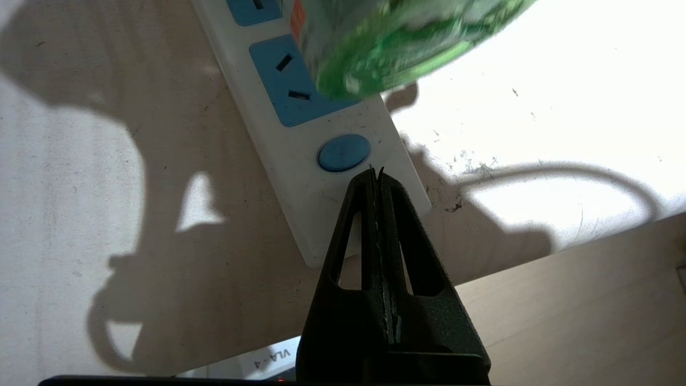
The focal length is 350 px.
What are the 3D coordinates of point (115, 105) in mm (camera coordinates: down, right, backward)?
(-35, -87, -130)

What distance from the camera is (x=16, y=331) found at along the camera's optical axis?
110mm

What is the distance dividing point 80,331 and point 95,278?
1.8 centimetres

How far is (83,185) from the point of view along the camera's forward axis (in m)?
0.121

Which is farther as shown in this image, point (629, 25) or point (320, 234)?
point (629, 25)

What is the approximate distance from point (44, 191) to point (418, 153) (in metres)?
0.150

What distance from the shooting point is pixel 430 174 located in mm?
171

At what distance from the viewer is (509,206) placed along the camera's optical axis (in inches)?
7.14

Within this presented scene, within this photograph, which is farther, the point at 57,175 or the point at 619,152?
the point at 619,152

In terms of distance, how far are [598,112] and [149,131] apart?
0.770 feet

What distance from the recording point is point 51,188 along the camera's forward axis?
0.387 ft

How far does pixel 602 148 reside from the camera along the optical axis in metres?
0.199

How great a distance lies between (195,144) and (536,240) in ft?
0.559

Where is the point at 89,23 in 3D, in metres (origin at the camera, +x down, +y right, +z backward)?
(-0.067, -0.098, -0.131)

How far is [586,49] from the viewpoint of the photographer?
7.92 inches

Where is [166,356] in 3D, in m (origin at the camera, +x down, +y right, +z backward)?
(0.057, -0.064, -0.123)

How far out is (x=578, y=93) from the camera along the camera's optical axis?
198 millimetres

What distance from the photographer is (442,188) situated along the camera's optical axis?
173mm

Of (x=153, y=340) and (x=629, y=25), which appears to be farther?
(x=629, y=25)

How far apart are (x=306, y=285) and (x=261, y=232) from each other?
2.8 cm

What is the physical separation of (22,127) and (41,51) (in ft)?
0.100
